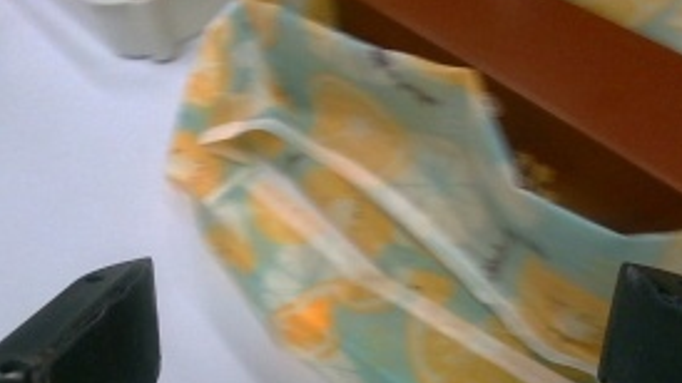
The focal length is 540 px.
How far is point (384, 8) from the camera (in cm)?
21.9
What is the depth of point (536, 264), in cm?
15.4
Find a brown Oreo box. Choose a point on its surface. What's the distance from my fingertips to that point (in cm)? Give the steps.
Where the fingertips would meet: pixel (367, 294), depth ≈ 11.2 cm
Brown Oreo box: pixel (675, 152), depth ≈ 16.2 cm
Ahead = object depth − fingertip depth = 16.2 − 11.2 = 5.0 cm
Right of the fingertips ≈ 9.7 cm
Down from the fingertips ≈ -4.0 cm
Distance = √(ahead² + right² + down²) = √(5.0² + 9.7² + (-4.0)²) = 11.6 cm
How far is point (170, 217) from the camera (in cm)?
23.9
